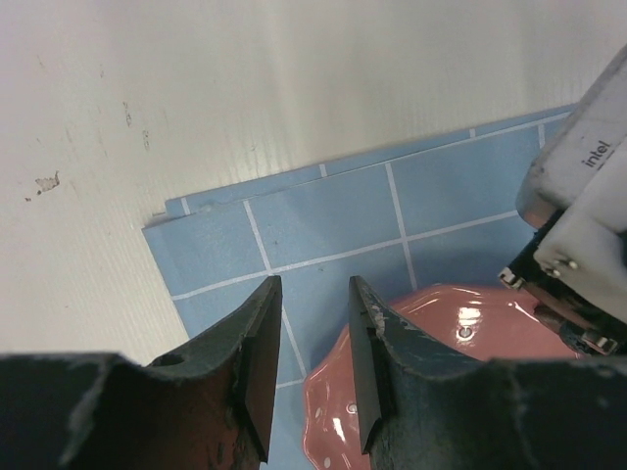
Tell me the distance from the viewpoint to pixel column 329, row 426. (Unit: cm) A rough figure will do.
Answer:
24 cm
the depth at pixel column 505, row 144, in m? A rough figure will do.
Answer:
0.20 m
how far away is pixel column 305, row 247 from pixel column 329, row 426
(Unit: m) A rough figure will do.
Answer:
0.12 m
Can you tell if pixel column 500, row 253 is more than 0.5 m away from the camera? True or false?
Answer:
false
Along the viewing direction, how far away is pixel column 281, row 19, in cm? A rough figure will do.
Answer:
19 cm
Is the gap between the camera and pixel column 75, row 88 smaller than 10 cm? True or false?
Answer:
false
